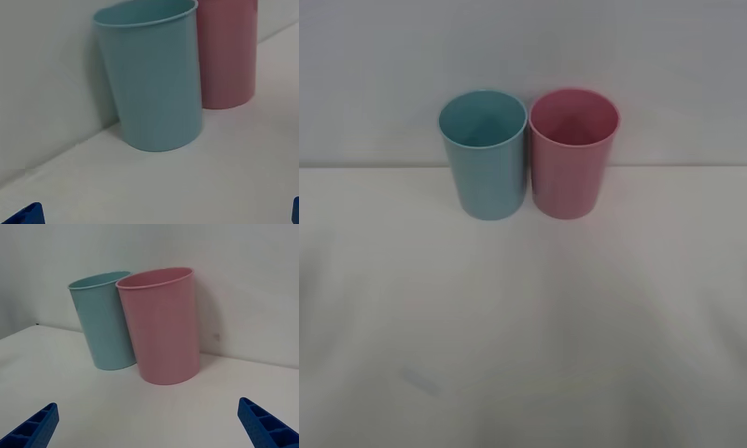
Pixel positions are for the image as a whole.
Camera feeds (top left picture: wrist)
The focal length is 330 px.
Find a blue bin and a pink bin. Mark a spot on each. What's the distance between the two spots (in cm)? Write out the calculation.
Blue bin: pixel (154, 79), depth: about 48.8 cm
Pink bin: pixel (226, 44), depth: about 58.1 cm
Difference in the image plane: about 14.2 cm
Depth difference = 58.1 - 48.8 = 9.3 cm
Total distance = sqrt(difference in the image plane^2 + depth difference^2) = sqrt(14.2^2 + 9.3^2) = 17.0 cm
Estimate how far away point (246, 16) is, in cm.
56.5
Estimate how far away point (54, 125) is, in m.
0.567
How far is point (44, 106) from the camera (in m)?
0.543
